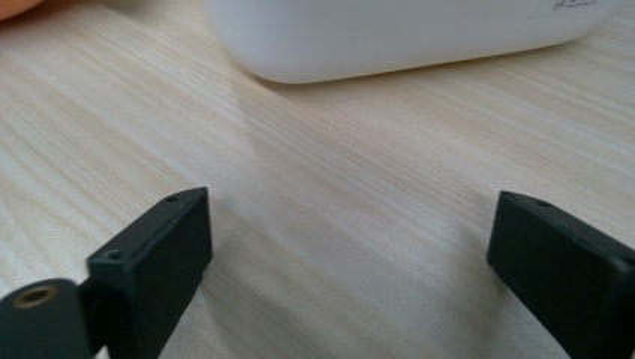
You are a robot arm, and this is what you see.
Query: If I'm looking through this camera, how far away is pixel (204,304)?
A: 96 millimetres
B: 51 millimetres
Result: A
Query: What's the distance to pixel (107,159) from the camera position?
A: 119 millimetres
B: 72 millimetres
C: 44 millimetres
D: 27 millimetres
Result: A
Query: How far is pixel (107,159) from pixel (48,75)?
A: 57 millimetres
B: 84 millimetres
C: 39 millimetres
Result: A
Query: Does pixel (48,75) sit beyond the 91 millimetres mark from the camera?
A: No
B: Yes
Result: B
